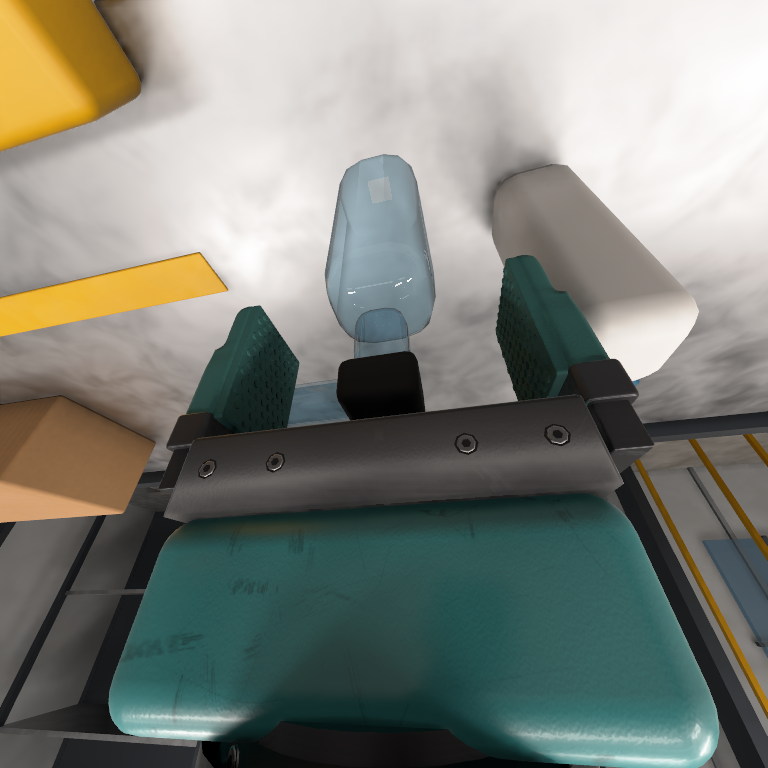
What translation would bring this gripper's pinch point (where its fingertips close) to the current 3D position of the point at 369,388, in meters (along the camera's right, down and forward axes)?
(-0.005, 0.029, -0.034)

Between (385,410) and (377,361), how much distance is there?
1.7 centimetres

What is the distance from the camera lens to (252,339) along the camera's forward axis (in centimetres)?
11.2

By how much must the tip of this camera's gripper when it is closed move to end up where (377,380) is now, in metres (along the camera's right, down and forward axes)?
(-0.002, 0.027, -0.033)

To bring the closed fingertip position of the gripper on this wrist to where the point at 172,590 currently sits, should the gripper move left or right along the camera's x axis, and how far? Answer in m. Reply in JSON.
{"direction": "left", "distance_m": 0.041}

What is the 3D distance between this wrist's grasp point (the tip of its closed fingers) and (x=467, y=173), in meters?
0.144

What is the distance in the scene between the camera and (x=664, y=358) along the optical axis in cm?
12.6

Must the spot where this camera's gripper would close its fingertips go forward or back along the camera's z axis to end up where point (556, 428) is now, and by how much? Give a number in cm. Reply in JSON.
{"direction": "back", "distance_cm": 6.8}

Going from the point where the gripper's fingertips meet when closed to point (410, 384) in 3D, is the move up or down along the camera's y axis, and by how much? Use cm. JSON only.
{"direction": "down", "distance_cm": 2.8}

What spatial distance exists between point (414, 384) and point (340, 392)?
0.078ft

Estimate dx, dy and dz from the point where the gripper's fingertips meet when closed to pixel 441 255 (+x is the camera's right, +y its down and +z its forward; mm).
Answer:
(47, -78, 119)

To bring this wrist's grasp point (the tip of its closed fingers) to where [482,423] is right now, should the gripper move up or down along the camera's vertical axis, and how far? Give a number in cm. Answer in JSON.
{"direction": "down", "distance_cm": 3.6}

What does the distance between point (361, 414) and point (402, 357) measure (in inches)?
0.94

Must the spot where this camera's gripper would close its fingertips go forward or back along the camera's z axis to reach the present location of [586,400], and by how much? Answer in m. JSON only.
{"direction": "back", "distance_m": 0.059}

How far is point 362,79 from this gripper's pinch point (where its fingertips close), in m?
0.142

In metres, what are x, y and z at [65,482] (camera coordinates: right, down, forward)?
(-0.419, 0.130, 0.393)

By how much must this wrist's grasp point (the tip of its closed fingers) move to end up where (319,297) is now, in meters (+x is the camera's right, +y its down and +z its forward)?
(-0.061, -0.053, 0.151)

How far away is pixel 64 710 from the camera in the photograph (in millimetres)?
2184

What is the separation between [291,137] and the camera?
0.598 ft

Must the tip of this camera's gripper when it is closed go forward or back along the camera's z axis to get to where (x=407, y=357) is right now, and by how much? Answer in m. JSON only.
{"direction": "back", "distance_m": 0.030}
